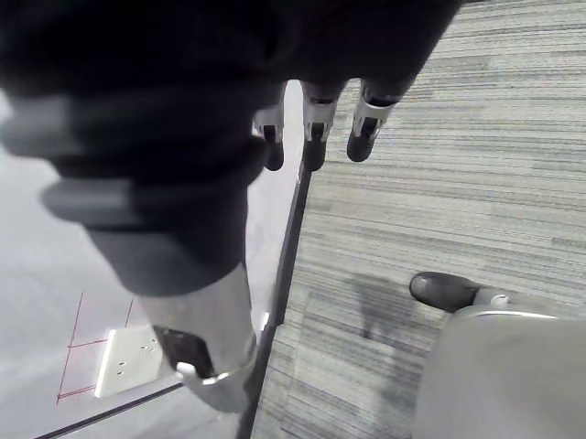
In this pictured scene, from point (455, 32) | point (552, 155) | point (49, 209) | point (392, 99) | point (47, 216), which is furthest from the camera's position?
point (455, 32)

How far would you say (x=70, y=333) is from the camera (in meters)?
0.304

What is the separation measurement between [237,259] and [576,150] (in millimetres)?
697

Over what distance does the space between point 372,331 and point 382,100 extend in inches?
22.34

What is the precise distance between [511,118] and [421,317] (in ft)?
1.423

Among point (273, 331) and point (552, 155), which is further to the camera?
point (273, 331)

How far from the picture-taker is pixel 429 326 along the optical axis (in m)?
0.540

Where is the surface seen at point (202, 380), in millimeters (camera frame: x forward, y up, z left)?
(65, -36, 20)

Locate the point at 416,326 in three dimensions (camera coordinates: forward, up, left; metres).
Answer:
(0.551, -0.196, -0.260)

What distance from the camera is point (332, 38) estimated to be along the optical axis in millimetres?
58

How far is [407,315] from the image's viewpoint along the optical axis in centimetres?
56.2

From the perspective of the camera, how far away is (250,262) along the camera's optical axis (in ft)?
1.917

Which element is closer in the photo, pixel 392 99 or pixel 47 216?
pixel 392 99

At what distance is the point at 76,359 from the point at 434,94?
0.791 m

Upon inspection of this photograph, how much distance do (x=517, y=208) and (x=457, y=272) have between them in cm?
15.7

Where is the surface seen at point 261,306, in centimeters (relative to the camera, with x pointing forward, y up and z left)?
(64.9, -18.3, 5.8)

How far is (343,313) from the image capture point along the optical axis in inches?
24.58

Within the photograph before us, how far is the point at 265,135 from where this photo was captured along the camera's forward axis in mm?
138

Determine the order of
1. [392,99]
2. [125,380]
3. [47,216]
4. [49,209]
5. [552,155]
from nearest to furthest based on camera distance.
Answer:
[49,209], [392,99], [47,216], [125,380], [552,155]

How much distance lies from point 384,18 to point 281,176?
0.586 m

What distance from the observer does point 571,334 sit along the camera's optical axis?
0.116 metres

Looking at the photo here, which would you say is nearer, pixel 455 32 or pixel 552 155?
pixel 552 155

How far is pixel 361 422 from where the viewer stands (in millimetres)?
566
